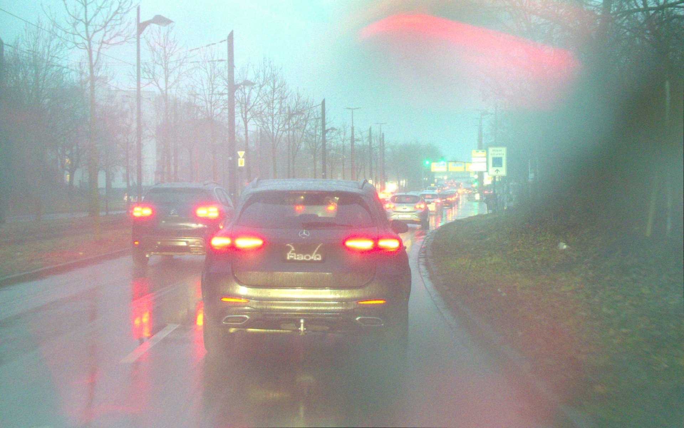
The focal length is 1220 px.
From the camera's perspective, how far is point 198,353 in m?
9.85

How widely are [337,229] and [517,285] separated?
683 cm

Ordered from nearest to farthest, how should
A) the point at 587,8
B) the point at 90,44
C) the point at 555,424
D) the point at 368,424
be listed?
the point at 555,424
the point at 368,424
the point at 587,8
the point at 90,44

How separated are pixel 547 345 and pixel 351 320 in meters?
1.95

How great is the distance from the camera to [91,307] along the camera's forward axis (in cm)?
969

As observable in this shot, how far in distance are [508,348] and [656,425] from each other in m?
3.22

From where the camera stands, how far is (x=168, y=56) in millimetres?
39801

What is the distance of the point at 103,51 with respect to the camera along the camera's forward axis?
98.2 ft

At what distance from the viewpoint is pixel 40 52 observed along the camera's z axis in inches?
2371

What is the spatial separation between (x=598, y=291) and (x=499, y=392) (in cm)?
529

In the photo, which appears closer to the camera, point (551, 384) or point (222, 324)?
point (551, 384)

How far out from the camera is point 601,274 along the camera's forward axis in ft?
52.0

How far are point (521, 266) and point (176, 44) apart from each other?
72.2ft

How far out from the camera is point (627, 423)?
24.5 ft

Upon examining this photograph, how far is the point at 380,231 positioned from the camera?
10.0 m

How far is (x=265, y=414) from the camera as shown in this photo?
9.92 meters

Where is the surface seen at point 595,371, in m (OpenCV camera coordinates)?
(1.91, 1.20, 9.11)

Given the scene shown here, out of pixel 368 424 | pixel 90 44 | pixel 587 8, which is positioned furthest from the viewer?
pixel 90 44

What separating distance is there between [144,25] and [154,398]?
22.2 m

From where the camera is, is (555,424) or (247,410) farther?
(247,410)

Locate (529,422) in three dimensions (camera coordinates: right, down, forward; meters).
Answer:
(1.27, 1.41, 8.15)

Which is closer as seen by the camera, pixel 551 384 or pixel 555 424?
pixel 555 424

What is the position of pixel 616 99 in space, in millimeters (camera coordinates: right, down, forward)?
(6514, -2579, 28712)
